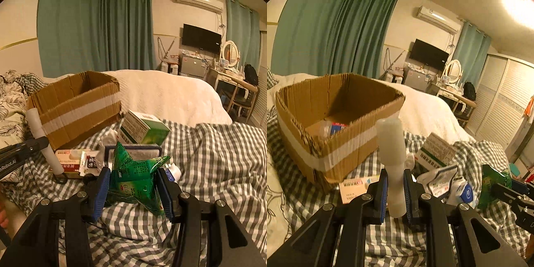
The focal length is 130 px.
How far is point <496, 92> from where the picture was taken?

191.1 cm

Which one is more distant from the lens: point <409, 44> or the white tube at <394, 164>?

point <409, 44>

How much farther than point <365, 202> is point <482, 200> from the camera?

7.1 cm

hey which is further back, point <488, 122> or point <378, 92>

point <488, 122>

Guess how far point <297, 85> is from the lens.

21.9 cm

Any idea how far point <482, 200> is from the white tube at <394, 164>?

15.5 cm

